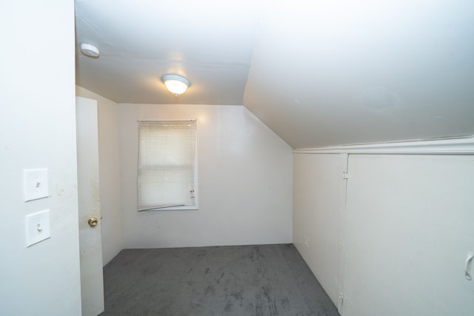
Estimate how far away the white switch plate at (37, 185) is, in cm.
64.4
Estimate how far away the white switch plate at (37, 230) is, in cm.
65.4
